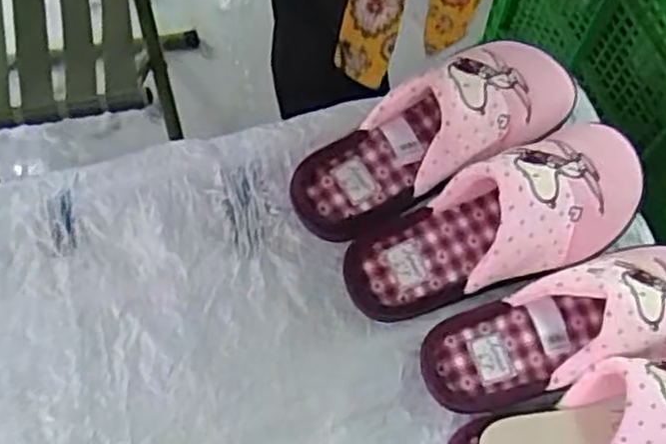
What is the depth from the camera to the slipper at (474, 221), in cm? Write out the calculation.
Opposite edges: (343, 281), (642, 166)
Physical span across the view ≈ 23.7 cm
Apparent span = sqrt((642 - 343)^2 + (281 - 166)^2) = 320 px
Focal length ≈ 750 px
Depth = focal length * physical span / apparent span = 750 * 23.7 / 320 = 55.5 cm
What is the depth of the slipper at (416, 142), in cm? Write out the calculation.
Opposite edges: (293, 208), (560, 64)
Physical span across the view ≈ 23.6 cm
Apparent span = sqrt((560 - 293)^2 + (208 - 64)^2) = 303 px
Depth = focal length * physical span / apparent span = 750 * 23.6 / 303 = 58.4 cm
